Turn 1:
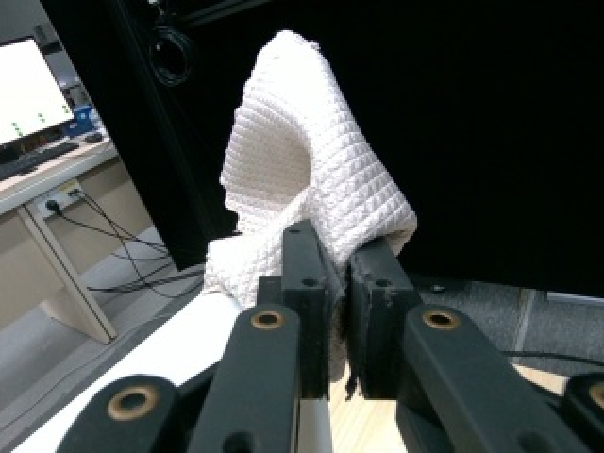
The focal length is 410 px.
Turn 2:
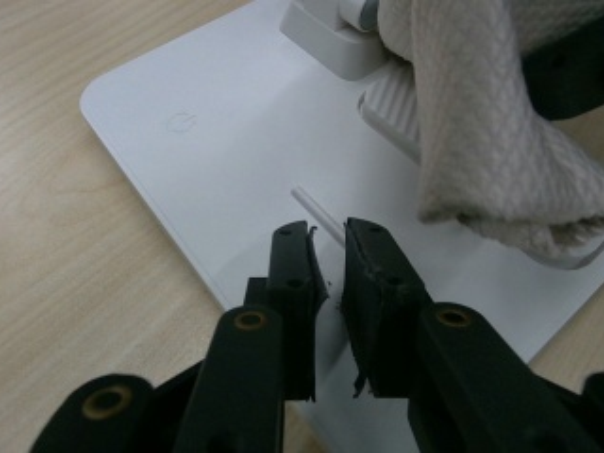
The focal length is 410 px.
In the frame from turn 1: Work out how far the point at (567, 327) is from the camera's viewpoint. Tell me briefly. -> Somewhere near 1.200m.
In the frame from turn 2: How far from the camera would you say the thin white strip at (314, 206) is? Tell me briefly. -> Close to 0.116m.
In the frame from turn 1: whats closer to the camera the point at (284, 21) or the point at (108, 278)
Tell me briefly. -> The point at (284, 21), I think.
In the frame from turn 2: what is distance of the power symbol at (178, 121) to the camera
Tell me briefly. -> Close to 0.148m.
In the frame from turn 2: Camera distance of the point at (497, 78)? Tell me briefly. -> Approximately 0.087m.
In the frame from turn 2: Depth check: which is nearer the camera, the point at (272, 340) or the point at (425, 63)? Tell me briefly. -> Closer: the point at (272, 340)
